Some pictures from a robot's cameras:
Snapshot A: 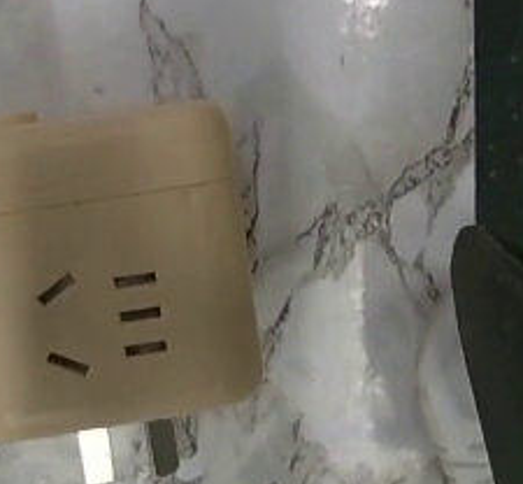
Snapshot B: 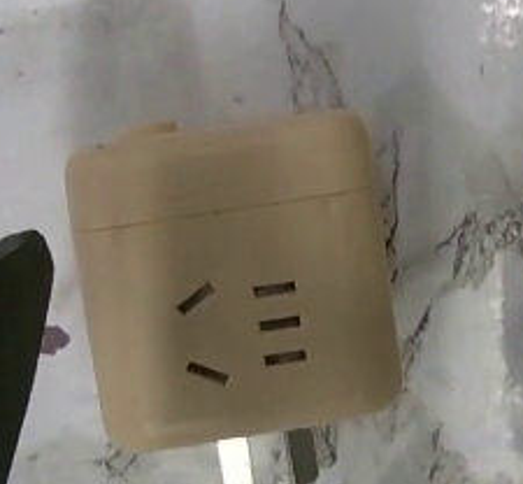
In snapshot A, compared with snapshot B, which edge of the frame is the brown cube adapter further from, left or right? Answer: right
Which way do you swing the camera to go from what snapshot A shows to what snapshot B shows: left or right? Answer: left
